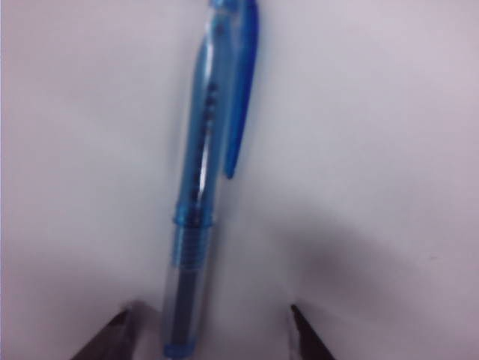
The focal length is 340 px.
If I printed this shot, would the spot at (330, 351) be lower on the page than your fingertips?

yes

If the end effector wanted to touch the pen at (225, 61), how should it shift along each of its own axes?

0.4 centimeters right, 6.3 centimeters up, 2.3 centimeters forward

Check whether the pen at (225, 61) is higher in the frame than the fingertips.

yes

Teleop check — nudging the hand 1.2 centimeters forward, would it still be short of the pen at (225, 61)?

yes

